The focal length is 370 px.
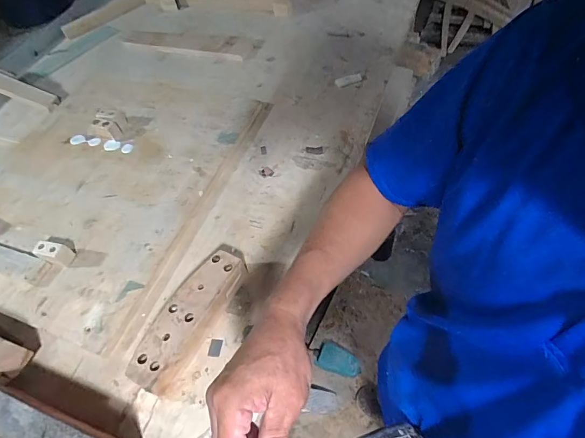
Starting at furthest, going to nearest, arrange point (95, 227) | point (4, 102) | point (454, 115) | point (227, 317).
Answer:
point (4, 102), point (95, 227), point (227, 317), point (454, 115)

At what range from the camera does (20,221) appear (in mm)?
826

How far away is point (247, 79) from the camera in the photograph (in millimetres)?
1059

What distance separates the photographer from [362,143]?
867 millimetres

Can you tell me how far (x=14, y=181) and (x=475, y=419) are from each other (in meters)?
1.062

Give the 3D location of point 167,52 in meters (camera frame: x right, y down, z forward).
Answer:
(-0.397, -0.531, 1.179)

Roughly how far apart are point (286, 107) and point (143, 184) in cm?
41.4

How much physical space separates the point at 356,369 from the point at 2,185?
1.204 m

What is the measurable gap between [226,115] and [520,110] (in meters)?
0.801

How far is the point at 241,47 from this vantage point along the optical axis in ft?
3.880

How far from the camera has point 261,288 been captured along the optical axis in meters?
0.695

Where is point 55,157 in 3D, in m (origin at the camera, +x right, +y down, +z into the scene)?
(-0.617, -0.161, 0.964)

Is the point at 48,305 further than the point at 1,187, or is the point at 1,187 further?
the point at 1,187

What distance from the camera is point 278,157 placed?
2.894ft

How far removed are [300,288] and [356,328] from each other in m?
1.094

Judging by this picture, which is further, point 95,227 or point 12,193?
point 12,193

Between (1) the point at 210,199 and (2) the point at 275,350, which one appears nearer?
(2) the point at 275,350

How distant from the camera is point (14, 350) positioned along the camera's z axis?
1.981ft

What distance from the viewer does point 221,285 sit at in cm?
63.5

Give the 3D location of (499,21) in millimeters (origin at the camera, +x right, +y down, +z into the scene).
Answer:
(1314, -1256, 2348)

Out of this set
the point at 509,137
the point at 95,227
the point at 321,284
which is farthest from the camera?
the point at 95,227

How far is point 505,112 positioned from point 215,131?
76.4cm

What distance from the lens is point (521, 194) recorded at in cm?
23.8
